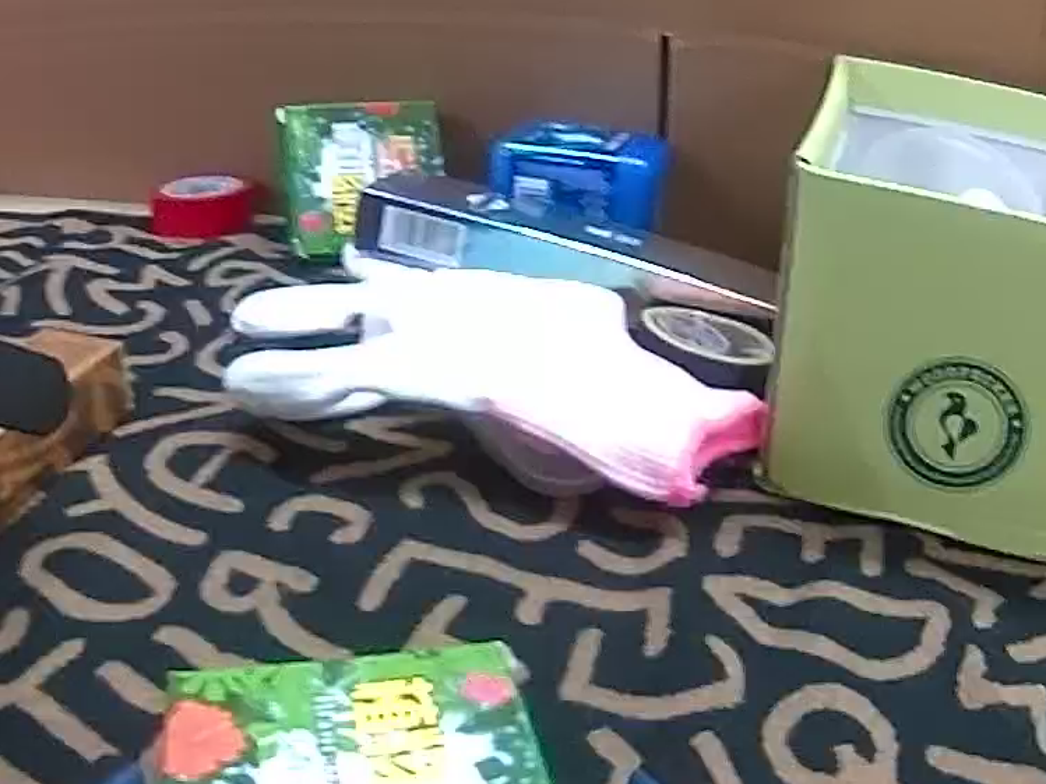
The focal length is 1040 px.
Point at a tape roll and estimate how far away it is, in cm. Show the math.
Position in the image: (203, 207)
Edge pixels: (151, 207), (253, 207)
Size in the image = 253 - 151 = 102 px
True size ≈ 4.4 cm
Depth = focal length * true size / size in the image = 1040 * 4.4 / 102 = 44.9 cm
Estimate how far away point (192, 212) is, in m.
0.423
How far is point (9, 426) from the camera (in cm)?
20.4
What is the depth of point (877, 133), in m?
0.315
